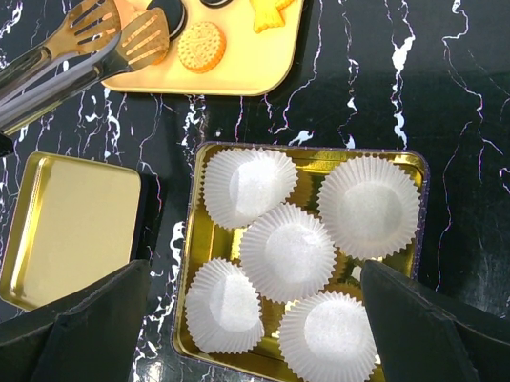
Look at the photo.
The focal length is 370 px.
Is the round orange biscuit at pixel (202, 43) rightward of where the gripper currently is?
No.
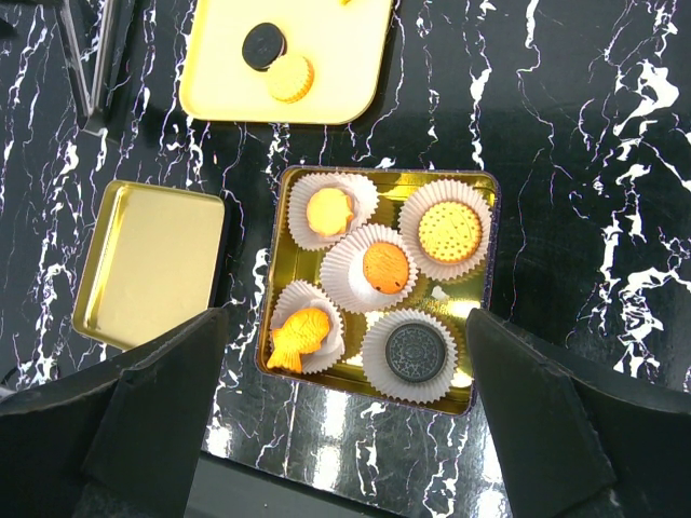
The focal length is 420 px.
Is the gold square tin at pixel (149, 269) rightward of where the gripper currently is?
No.
